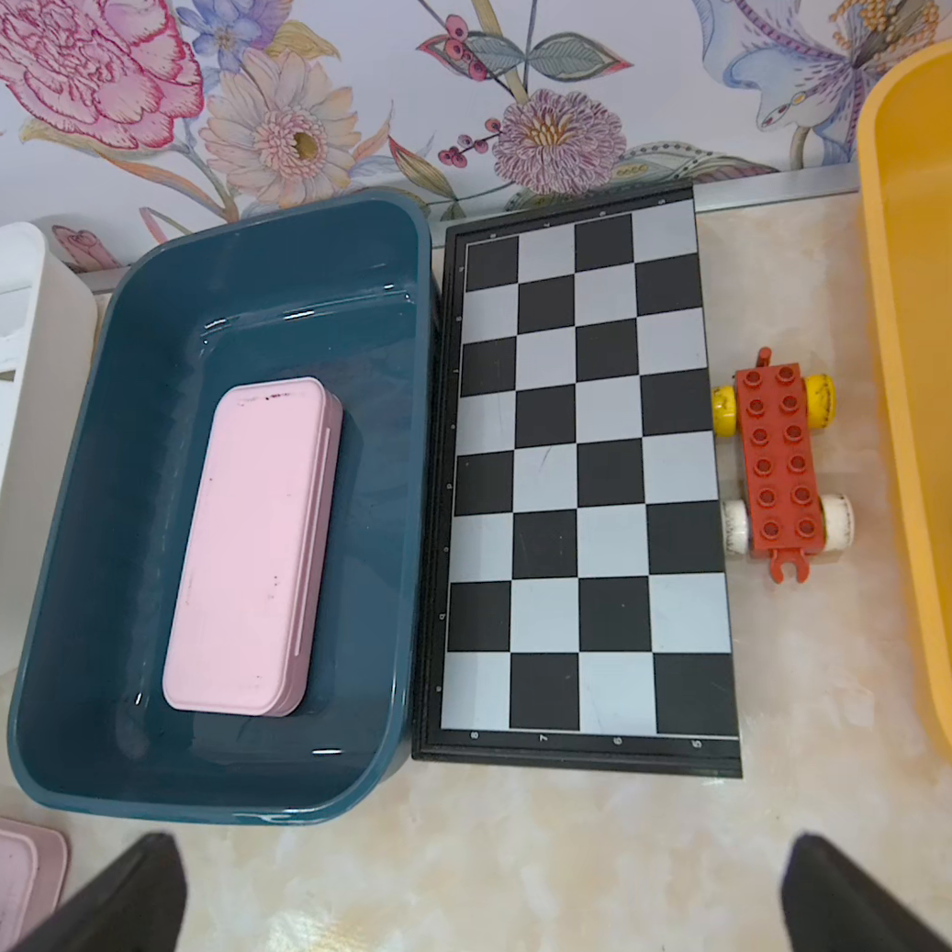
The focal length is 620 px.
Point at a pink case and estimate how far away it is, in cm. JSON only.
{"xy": [257, 541], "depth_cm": 38.2}
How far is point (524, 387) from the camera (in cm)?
36.1
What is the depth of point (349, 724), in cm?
36.7
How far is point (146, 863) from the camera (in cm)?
8.7
